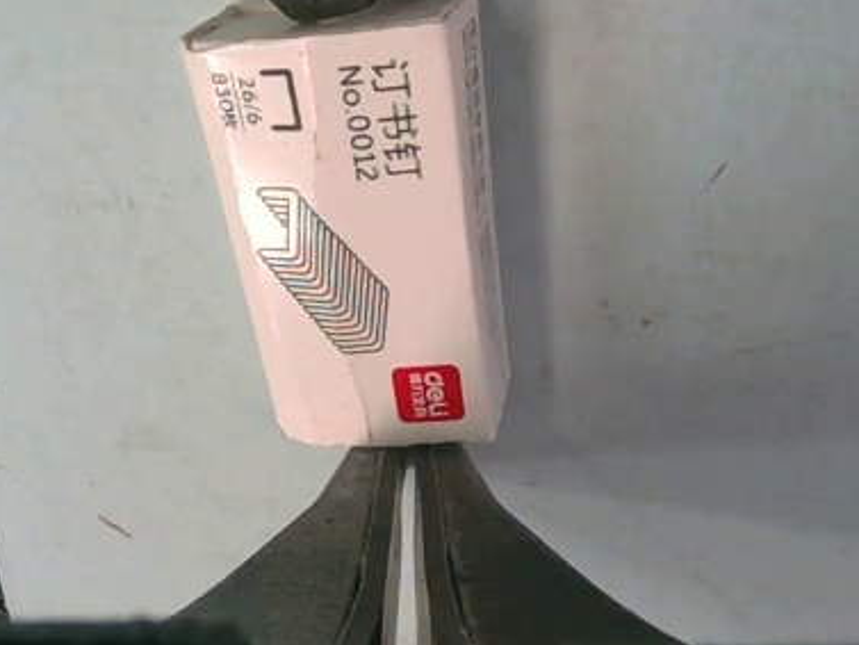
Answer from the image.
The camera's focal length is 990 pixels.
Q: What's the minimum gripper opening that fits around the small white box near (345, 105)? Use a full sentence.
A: A gripper closing on the small white box near (345, 105) needs an opening of about 30 mm.
